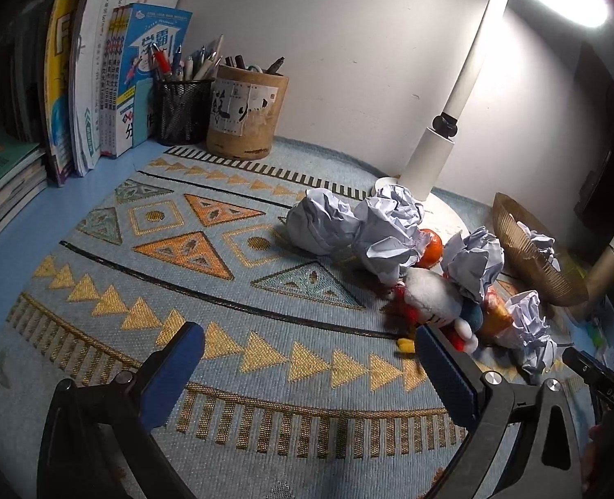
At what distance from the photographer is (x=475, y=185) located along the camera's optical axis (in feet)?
1.276

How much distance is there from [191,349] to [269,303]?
0.084 meters

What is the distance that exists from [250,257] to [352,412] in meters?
0.134

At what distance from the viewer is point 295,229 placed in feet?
0.656

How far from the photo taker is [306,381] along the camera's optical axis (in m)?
0.134

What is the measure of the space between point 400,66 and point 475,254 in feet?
1.011

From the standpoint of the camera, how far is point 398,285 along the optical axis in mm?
189

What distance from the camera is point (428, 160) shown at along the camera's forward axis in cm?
29.7

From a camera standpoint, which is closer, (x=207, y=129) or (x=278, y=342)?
(x=278, y=342)

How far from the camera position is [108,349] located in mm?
106

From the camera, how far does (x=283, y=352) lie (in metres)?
0.144

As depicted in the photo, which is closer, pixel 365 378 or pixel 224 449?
pixel 224 449

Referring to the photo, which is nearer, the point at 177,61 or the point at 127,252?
the point at 127,252

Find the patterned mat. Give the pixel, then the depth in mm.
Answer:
(229, 305), 158 mm

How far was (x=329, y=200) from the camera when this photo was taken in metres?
0.181

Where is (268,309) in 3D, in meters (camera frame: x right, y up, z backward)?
(-0.026, -0.040, -0.164)

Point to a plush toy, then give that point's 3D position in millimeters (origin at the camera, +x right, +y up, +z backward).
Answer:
(429,297), at (86, -34, -160)

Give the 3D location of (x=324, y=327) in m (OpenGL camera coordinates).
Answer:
(0.012, -0.053, -0.166)

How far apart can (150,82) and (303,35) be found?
0.753 ft

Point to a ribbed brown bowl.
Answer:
(528, 260)
